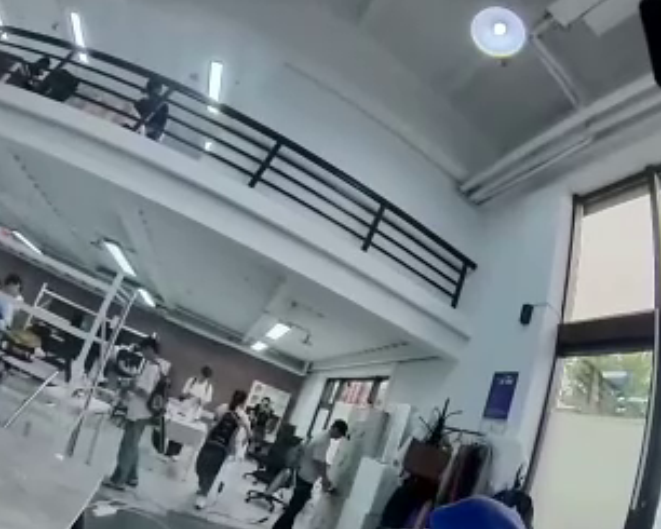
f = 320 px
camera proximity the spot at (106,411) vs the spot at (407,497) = The spot at (407,497)
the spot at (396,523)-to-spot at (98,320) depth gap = 0.33 m
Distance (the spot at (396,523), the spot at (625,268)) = 3.24 m
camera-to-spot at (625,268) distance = 2.45 m
